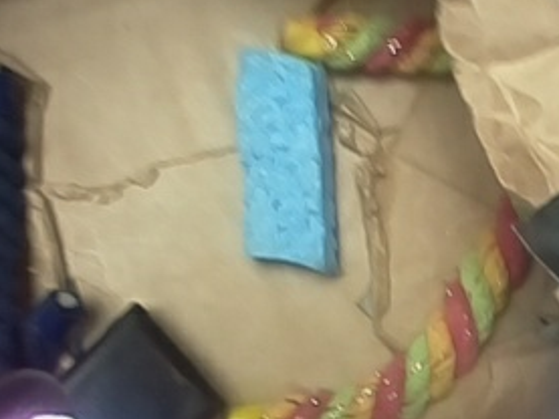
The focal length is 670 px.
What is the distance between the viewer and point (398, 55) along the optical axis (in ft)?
0.699

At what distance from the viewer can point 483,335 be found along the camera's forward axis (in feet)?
0.644

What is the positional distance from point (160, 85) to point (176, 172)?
1.23 inches

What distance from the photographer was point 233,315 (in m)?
0.222

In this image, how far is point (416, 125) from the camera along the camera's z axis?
223mm

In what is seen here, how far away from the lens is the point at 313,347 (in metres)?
0.218

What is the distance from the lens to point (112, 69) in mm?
235

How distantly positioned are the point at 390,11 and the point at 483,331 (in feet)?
0.360

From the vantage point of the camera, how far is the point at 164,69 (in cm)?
23.3

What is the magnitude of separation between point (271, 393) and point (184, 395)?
0.031 m

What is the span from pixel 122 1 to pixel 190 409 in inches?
5.55

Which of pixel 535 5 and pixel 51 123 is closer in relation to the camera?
pixel 535 5

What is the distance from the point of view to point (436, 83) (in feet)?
0.733

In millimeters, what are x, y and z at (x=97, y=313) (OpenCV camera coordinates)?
(-61, 35, 226)

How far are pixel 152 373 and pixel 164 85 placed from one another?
9.7 cm

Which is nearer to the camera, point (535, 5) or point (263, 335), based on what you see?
point (535, 5)

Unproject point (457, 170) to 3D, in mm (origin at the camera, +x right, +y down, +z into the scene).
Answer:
(59, -13, 220)

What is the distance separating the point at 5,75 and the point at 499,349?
0.599ft

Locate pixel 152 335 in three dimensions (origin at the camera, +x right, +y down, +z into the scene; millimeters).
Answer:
(-39, 39, 207)

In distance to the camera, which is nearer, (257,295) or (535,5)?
(535,5)

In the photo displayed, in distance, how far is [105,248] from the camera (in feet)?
0.751
